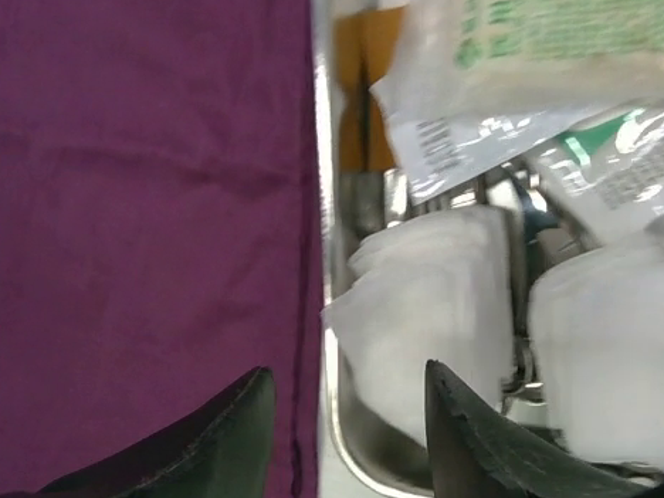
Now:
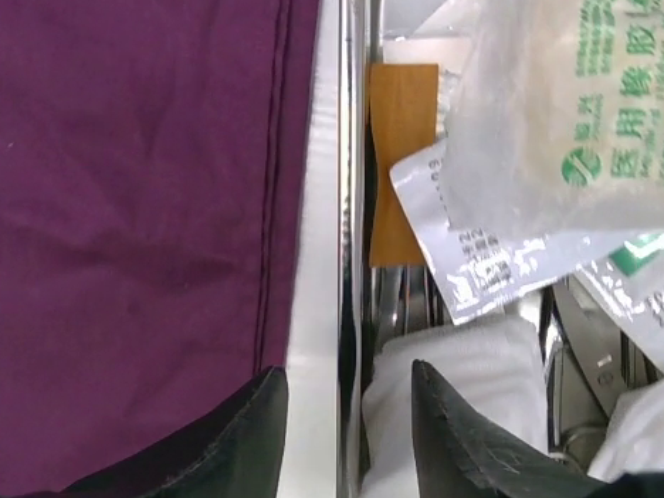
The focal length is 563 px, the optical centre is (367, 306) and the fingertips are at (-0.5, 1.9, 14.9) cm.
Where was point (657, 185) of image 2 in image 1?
[528, 60]
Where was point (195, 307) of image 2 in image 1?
[265, 210]
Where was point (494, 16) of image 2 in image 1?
out of view
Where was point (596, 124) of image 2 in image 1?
[477, 18]
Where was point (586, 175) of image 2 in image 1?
[472, 59]
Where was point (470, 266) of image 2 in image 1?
[427, 156]
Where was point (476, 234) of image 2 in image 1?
[433, 131]
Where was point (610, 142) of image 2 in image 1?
[488, 30]
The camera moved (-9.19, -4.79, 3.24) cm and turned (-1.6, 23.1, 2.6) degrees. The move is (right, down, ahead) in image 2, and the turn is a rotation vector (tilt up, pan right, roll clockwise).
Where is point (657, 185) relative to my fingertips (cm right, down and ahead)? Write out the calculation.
Same point in image 1: (528, 60)
Lens distortion: small
With the camera's turn undone = (528, 60) rotated by (1.6, -23.1, -2.6) degrees = (286, 46)
Disparity in x = 286 - 657 = -371 px
Pixels from centre = 286 - 367 = -81 px
Depth = (focal length * move right - pixels from centre * move ahead) / disparity = (563 * (-9.19) - (-81) * 3.24) / (-371) = (-5173.97 - (-262.44)) / (-371) = -4911.53 / (-371) = 13.2 cm
Right of the camera = (x - centre x) * depth / focal length = (657 - 367) * 13.2 / 563 = 6.8 cm
Down from the camera = (y - centre y) * depth / focal length = (185 - 306) * 13.2 / 563 = -2.8 cm
From the fingertips = (right, down, depth) - fingertips = (6.8, -2.8, 13.2) - (-0.5, 1.9, 14.9) = (7.3, -4.7, -1.7) cm
Between the fingers? no
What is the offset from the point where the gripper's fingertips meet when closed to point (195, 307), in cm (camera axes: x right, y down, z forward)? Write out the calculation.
Same point in image 1: (265, 210)
Lens distortion: small
With the camera's turn undone = (265, 210) rotated by (1.6, -23.1, -2.6) degrees = (-11, 186)
Disparity in x = -11 - 195 = -206 px
Pixels from centre = -11 - 367 = -378 px
Depth = (focal length * move right - pixels from centre * move ahead) / disparity = (563 * (-9.19) - (-378) * 3.24) / (-206) = (-5173.97 - (-1224.72)) / (-206) = -3949.25 / (-206) = 19.2 cm
Right of the camera = (x - centre x) * depth / focal length = (195 - 367) * 19.2 / 563 = -5.9 cm
Down from the camera = (y - centre y) * depth / focal length = (307 - 306) * 19.2 / 563 = 0.0 cm
From the fingertips = (right, down, depth) - fingertips = (-5.9, 0.0, 19.2) - (-0.5, 1.9, 14.9) = (-5.4, -1.9, 4.3) cm
Between the fingers? no
